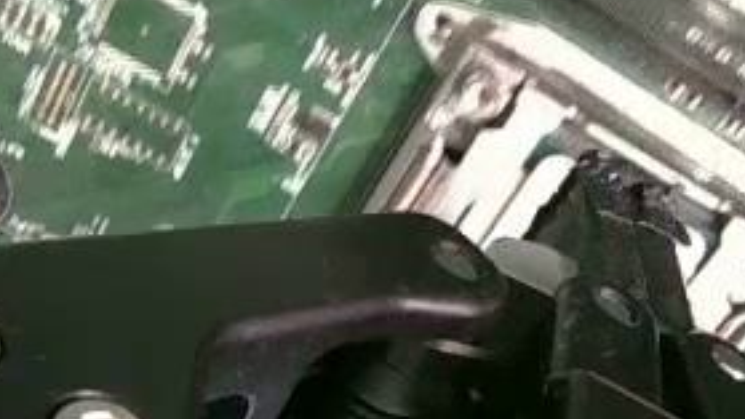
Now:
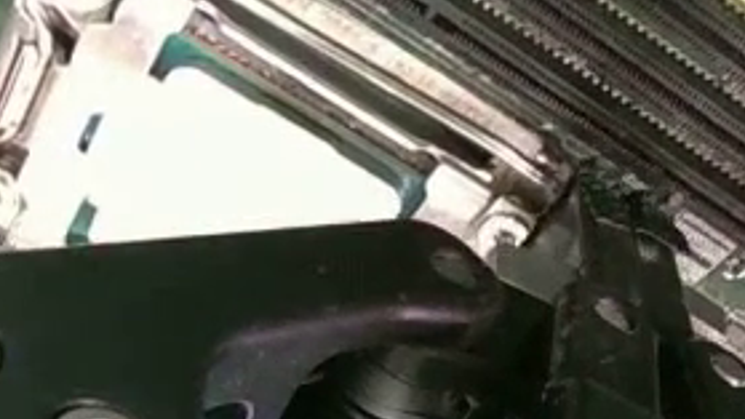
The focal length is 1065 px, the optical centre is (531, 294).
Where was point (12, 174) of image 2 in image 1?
hidden
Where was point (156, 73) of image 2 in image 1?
[527, 164]
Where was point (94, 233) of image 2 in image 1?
hidden
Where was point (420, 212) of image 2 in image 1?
[714, 256]
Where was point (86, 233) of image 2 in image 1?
hidden
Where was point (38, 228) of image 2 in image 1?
hidden
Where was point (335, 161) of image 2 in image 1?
hidden
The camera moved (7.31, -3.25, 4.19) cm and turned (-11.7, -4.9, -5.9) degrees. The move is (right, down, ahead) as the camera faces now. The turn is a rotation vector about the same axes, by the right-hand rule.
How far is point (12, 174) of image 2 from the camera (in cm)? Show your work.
In image 1: hidden, so can't triangulate
Estimated depth: about 16.5 cm
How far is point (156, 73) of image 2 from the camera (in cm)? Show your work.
In image 1: (527, 164)
Lens distortion: small
Without the rotation = (527, 164) rotated by (11.7, 4.9, 5.9) degrees = (646, -61)
Disparity in x = 646 - 156 = 490 px
Pixels from centre = 646 - 531 = 115 px
Depth = (focal length * move right - pixels from centre * move ahead) / disparity = (1065 * 7.31 - 115 * 4.19) / 490 = (7785.15 - 481.85) / 490 = 7303.3 / 490 = 14.9 cm
